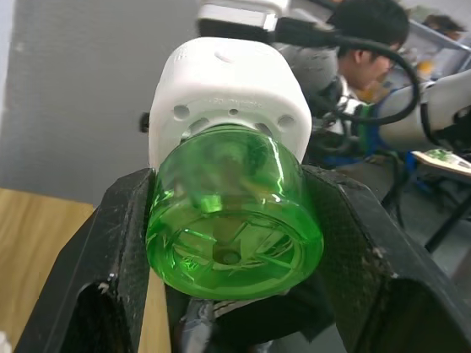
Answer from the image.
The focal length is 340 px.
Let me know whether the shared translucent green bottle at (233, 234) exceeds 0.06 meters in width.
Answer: no
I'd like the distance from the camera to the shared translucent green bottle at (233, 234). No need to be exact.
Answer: 8 centimeters or so.
